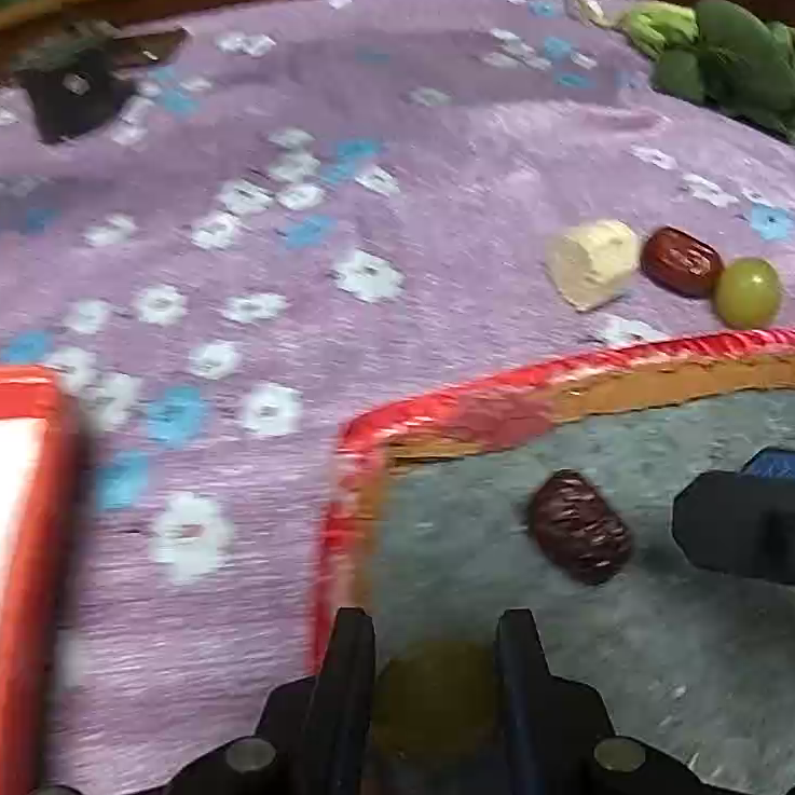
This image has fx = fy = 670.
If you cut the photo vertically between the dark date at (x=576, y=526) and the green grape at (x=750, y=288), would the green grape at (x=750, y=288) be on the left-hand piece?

no

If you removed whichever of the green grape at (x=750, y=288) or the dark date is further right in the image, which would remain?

the dark date

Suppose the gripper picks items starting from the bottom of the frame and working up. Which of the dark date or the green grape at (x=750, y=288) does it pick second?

the green grape

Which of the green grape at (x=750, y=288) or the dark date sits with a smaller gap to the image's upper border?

the green grape

